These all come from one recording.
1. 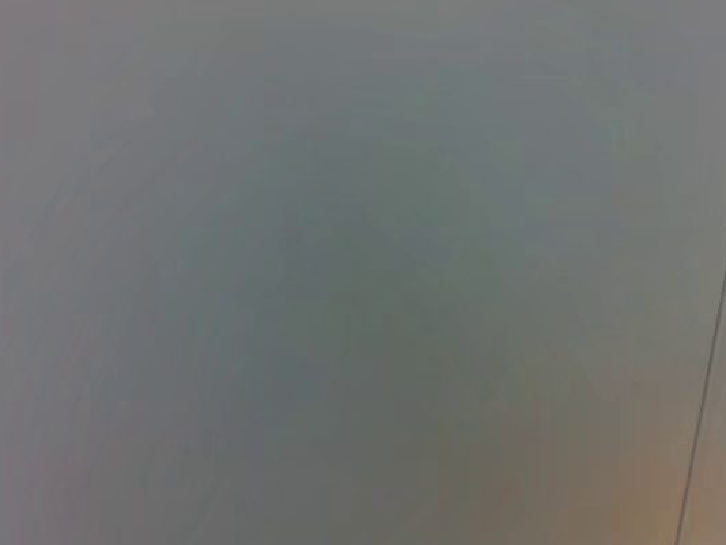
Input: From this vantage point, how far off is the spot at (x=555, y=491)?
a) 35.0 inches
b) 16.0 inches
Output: b
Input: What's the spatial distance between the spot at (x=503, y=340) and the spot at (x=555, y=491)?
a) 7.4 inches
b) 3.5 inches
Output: b
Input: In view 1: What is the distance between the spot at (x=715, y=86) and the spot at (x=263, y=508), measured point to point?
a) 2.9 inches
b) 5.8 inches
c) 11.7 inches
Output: c
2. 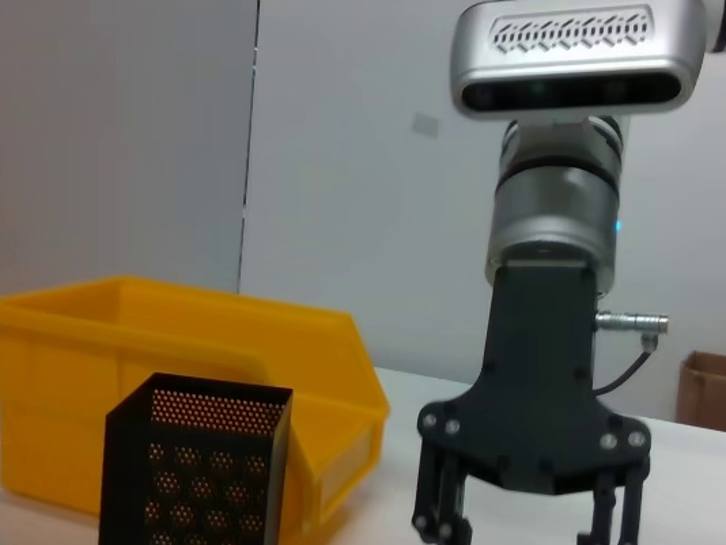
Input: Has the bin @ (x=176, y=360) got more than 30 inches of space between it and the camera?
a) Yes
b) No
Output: b
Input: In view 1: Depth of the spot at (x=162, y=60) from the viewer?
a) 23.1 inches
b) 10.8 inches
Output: b
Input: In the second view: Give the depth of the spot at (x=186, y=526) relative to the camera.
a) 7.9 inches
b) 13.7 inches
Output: b
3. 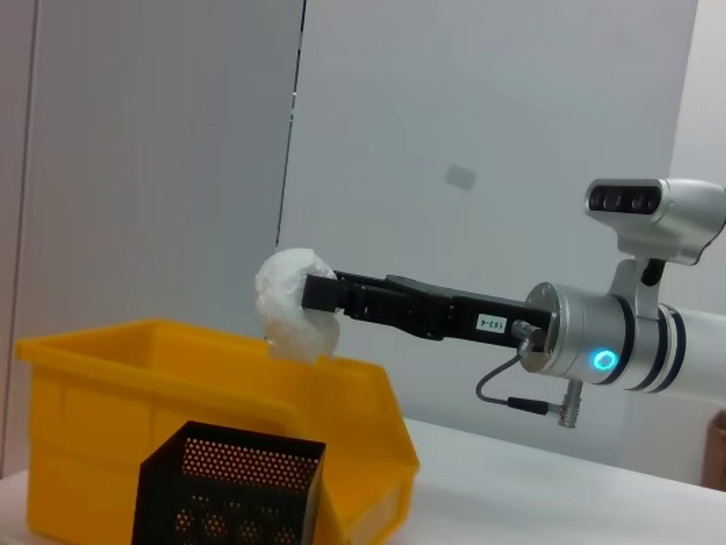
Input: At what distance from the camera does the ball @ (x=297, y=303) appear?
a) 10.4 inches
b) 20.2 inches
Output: b
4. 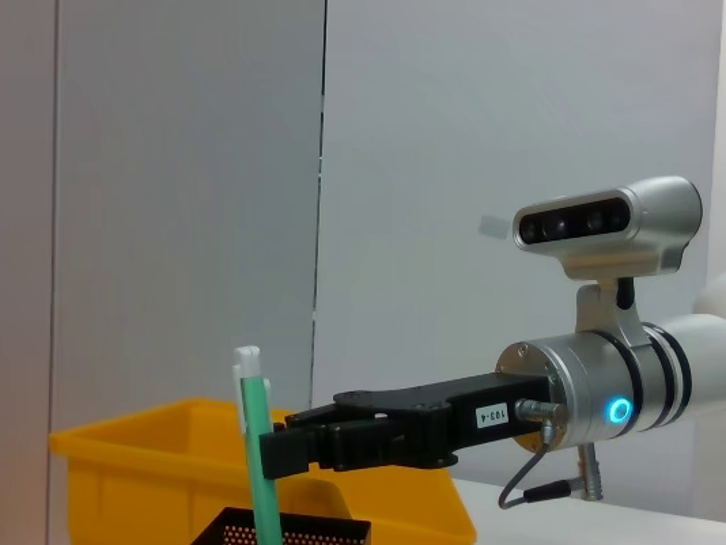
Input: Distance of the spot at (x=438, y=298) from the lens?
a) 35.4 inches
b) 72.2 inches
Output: a
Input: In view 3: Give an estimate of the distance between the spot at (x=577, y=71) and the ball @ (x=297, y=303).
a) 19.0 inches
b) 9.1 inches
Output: a
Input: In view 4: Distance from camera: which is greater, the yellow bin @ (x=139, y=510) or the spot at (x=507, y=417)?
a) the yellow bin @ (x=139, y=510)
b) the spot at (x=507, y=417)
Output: a
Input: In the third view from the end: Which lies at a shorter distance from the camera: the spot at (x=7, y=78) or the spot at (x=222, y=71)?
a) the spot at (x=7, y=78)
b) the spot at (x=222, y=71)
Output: a
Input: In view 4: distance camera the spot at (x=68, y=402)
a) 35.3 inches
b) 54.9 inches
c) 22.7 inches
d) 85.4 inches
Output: c
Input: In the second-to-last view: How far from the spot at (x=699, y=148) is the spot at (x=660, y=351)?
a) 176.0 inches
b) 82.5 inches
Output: b
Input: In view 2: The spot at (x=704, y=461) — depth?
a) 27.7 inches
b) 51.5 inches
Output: a
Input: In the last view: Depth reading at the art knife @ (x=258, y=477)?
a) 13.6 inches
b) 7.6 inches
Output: a
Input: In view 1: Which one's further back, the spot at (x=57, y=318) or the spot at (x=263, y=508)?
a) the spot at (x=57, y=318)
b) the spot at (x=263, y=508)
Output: b
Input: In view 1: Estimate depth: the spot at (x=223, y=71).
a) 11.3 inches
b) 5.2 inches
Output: a
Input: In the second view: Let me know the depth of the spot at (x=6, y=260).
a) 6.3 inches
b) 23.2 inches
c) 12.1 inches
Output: b
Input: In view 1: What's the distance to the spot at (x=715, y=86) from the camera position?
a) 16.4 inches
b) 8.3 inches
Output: a
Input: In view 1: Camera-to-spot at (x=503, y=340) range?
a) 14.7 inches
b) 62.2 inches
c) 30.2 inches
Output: a
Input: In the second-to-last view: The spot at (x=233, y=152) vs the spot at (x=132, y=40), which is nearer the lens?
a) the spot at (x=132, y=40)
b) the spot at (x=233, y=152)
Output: a
